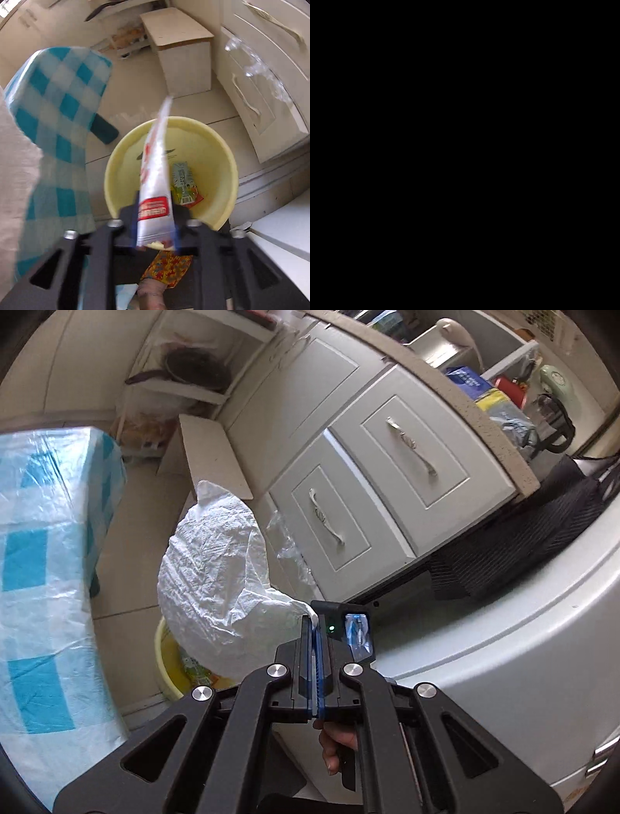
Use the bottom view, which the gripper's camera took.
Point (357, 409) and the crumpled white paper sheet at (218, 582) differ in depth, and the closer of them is the crumpled white paper sheet at (218, 582).
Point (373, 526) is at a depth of 40.9 cm.
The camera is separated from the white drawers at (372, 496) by 40.7 cm.
